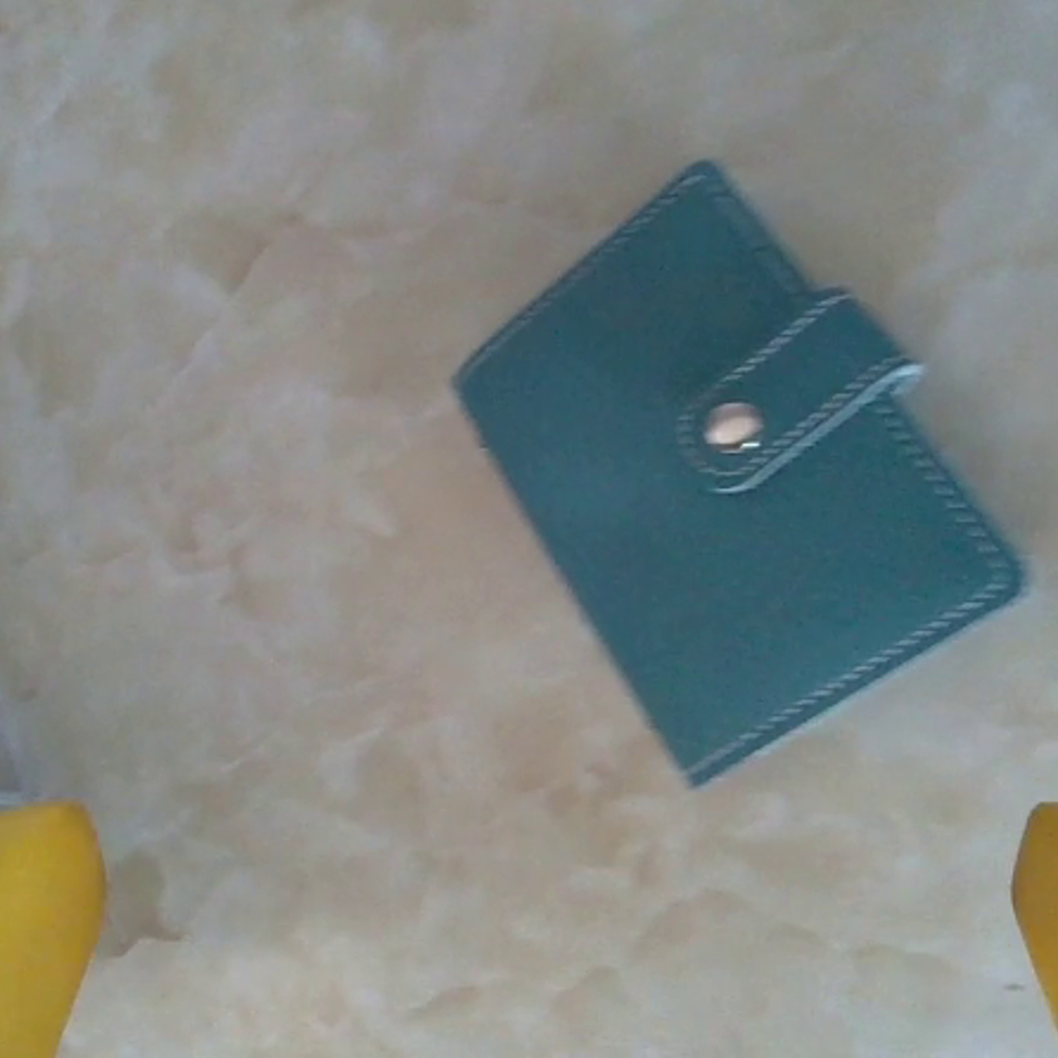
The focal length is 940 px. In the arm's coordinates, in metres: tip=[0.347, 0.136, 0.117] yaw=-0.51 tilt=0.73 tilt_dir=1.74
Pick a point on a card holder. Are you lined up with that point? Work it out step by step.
Card holder: pixel (734, 470)
Spot straight below the gripper: (792, 731)
Offset right in the image: about -0.008 m
Offset up in the image: about 0.048 m
Image right, in the arm's axes = (cos(yaw), sin(yaw)) = (cos(-0.51), sin(-0.51)) = (0.873, -0.488)
Image up, in the arm's axes = (-sin(yaw), cos(yaw)) = (0.488, 0.873)
Move = offset right * image right + offset up * image up = -0.008 * (0.873, -0.488) + 0.048 * (0.488, 0.873) = (0.016, 0.046) m
Goal = tip + move = (0.347, 0.136) + (0.016, 0.046) = (0.363, 0.182) m
Length of the move = sqrt(0.016^2 + 0.046^2) = 0.049 m
Lined up (within 0.02 m)? 0.049 >= 0.02, so no
